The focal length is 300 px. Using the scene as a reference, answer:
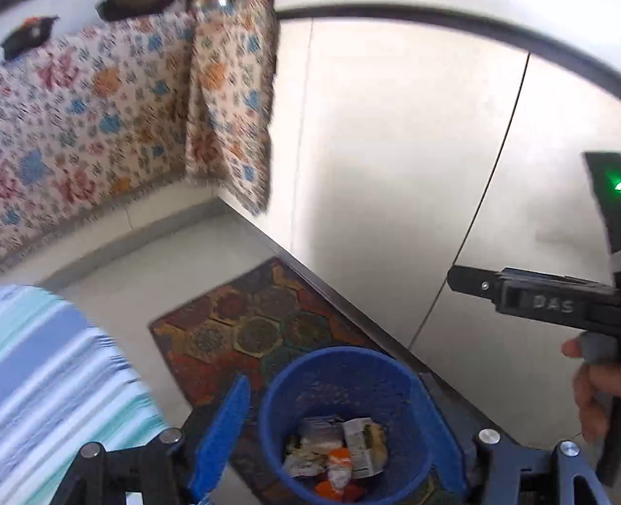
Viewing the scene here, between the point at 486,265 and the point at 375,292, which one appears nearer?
the point at 486,265

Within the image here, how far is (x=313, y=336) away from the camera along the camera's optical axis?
0.75 meters

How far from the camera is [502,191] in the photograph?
350 millimetres

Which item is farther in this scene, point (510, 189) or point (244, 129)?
point (244, 129)

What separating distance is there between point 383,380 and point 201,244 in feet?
2.62

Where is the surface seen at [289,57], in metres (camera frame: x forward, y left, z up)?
(0.555, 0.053, 0.436)

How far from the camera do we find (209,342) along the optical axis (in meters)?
0.71

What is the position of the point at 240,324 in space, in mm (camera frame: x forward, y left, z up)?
(761, 190, -188)

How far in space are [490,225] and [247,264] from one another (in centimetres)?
74.0

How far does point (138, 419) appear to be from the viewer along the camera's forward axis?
0.14 meters

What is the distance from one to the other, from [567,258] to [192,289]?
90.3 centimetres

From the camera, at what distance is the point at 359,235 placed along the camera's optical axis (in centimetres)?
61.2

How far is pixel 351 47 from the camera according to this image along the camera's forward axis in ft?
1.43

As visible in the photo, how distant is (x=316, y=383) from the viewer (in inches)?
18.68

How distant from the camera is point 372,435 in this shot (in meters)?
0.47

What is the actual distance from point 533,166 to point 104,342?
50.7 cm

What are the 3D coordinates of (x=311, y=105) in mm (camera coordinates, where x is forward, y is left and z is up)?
(570, 2, 310)

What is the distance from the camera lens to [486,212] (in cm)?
38.2

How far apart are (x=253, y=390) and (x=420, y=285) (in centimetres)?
43.4

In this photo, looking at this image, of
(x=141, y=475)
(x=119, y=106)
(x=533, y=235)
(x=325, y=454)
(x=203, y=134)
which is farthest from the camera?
(x=203, y=134)

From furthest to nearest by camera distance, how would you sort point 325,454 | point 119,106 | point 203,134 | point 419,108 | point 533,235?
point 203,134 > point 119,106 > point 325,454 > point 419,108 > point 533,235

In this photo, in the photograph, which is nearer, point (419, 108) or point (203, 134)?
point (419, 108)

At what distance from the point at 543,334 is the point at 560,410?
18.0 centimetres
